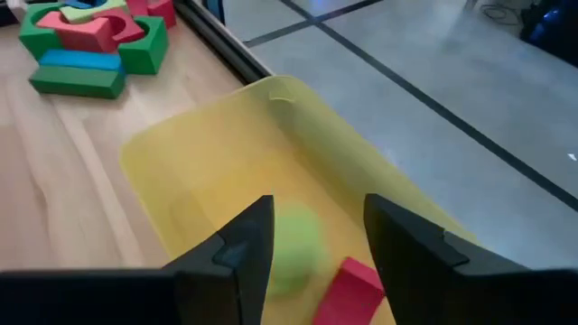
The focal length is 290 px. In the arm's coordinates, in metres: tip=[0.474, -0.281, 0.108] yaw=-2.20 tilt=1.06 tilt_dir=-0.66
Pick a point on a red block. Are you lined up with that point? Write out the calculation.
Red block: at (352, 284)
Where the gripper would land if lowered vertically: (295, 288)
Error right in the image ≈ 0.030 m
Error up in the image ≈ -0.004 m
Image right, in the arm's axes = (cos(yaw), sin(yaw)) = (cos(-2.20), sin(-2.20)) = (-0.589, -0.808)
Image up, in the arm's axes = (-sin(yaw), cos(yaw)) = (0.808, -0.589)
Move = error right · image right + error up · image up = 0.030 · (-0.589, -0.808) + (-0.004) · (0.808, -0.589) = (-0.021, -0.022) m
New position = tip + move = (0.474, -0.281) + (-0.021, -0.022) = (0.453, -0.303) m
Length of the move = √((-0.021)² + (-0.022)²) = 0.030 m
Lined up (within 0.02 m)? 0.030 ≥ 0.02, so no
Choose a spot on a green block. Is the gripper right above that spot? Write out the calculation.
Green block: at (298, 248)
Where the gripper would land if lowered vertically: (295, 288)
Error right in the image ≈ 0.002 m
Error up in the image ≈ 0.024 m
Image right, in the arm's axes = (cos(yaw), sin(yaw)) = (cos(-2.20), sin(-2.20)) = (-0.589, -0.808)
Image up, in the arm's axes = (-sin(yaw), cos(yaw)) = (0.808, -0.589)
Move = error right · image right + error up · image up = 0.002 · (-0.589, -0.808) + 0.024 · (0.808, -0.589) = (0.018, -0.016) m
New position = tip + move = (0.474, -0.281) + (0.018, -0.016) = (0.492, -0.297) m
Length of the move = √(0.018² + (-0.016)²) = 0.024 m
Lined up (within 0.02 m)? 0.024 ≥ 0.02, so no
